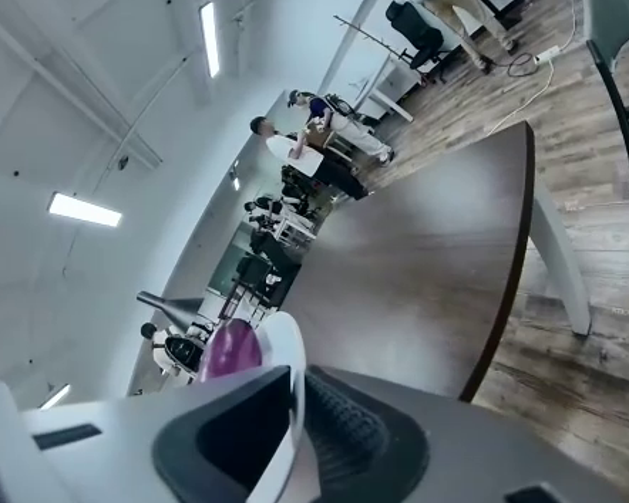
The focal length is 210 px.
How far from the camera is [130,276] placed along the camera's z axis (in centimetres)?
336.3

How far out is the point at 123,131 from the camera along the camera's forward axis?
2.265m

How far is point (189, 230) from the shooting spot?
12.459 feet

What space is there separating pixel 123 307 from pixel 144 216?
1892 mm

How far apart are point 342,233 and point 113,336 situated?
17.092 feet

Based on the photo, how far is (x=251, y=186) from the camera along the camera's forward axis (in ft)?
18.154

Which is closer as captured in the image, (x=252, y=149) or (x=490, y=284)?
(x=490, y=284)

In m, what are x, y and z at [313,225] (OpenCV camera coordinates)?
(-0.015, -0.632, 5.139)

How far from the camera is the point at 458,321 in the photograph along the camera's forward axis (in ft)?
0.650

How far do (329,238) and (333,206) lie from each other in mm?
3804

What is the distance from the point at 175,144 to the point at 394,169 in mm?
4168

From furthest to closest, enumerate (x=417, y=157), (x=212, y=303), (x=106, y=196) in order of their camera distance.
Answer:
(x=212, y=303), (x=106, y=196), (x=417, y=157)

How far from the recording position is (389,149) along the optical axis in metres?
2.913

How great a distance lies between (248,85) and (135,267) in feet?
15.030

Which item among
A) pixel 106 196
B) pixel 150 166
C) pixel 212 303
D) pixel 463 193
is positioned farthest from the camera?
pixel 212 303

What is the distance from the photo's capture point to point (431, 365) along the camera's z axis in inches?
7.84

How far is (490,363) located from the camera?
6.07 inches

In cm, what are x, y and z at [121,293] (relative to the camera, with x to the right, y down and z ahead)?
(-380.0, 78.4, 328.6)

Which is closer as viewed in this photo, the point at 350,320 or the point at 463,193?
the point at 463,193

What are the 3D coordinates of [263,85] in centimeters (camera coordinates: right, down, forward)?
(-107.9, -377.4, 417.3)

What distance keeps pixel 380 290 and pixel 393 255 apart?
0.069 metres

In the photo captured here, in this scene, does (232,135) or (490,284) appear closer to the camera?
(490,284)

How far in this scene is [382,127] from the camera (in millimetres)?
3999
